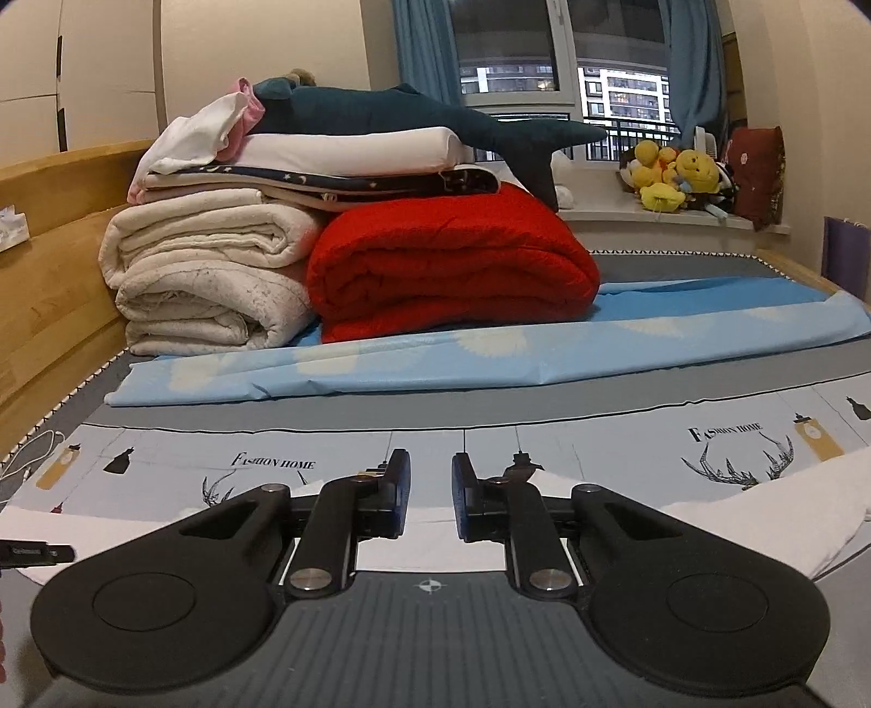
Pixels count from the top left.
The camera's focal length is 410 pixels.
Prompt: Which way should the white garment at pixel x=191, y=141 slide to get closer to the centre of the photo, left or right?
Response: right

Prompt: Is a rightward sweep from the image centre the one that risks meeting the white garment at pixel x=191, y=141?
Response: no

